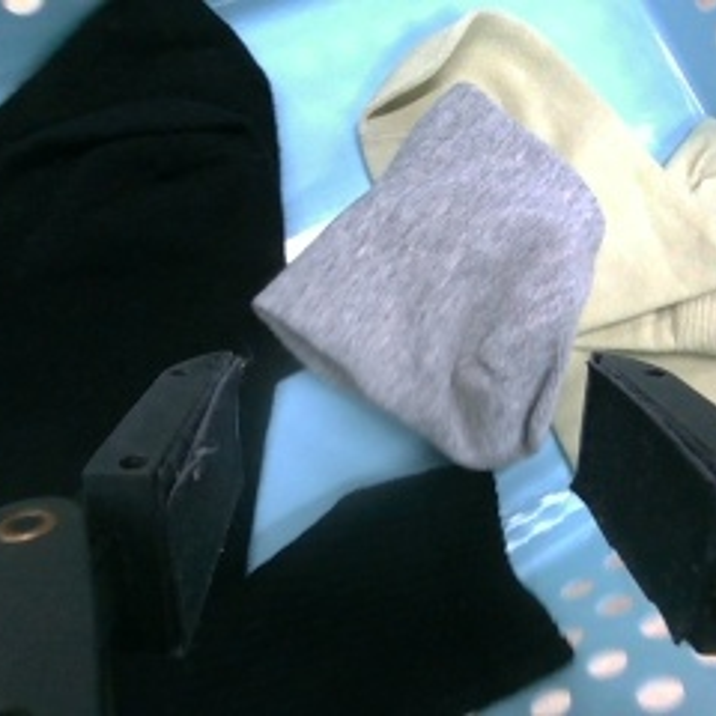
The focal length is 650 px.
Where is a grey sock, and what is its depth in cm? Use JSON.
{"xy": [425, 305], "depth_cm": 16.2}
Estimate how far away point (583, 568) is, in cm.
17.8
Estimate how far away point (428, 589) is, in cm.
16.5
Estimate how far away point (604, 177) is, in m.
0.198
